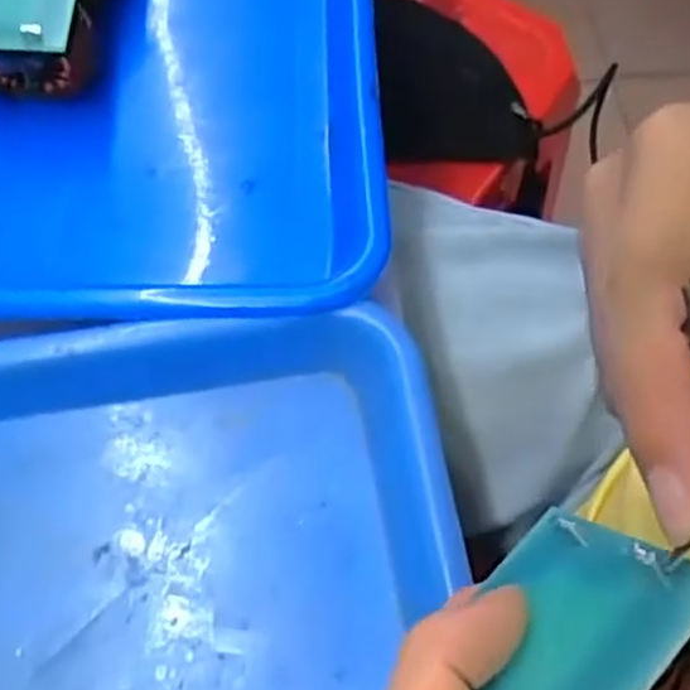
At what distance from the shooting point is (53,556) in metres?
0.267

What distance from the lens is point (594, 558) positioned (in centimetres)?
14.6

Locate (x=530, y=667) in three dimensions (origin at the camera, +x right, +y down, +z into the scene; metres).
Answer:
(0.030, 0.051, 0.137)

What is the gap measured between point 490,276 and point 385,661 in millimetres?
194

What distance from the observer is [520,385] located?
380 millimetres

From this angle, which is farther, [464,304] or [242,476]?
[464,304]

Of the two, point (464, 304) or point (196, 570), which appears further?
point (464, 304)

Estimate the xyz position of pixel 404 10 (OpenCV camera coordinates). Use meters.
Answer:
(0.048, -0.270, 0.653)

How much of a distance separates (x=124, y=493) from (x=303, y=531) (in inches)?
2.36

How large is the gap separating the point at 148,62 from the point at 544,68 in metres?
0.441

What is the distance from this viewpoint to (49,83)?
1.075 feet

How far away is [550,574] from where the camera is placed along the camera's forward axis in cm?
15.1

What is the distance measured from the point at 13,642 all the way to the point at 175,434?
0.077m

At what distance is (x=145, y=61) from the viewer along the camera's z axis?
361 millimetres

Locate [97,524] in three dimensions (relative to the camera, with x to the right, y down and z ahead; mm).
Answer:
(-79, 57, 271)

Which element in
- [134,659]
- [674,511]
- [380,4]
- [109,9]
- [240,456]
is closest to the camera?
[674,511]

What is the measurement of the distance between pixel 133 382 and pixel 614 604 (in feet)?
0.605

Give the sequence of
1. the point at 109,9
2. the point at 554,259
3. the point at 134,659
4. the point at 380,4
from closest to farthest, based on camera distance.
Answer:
the point at 134,659 < the point at 109,9 < the point at 554,259 < the point at 380,4

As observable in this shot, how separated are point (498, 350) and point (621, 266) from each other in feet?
0.764

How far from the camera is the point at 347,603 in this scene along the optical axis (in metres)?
0.261

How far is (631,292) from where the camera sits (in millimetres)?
145

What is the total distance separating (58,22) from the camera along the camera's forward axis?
303 millimetres

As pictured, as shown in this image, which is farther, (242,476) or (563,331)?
(563,331)
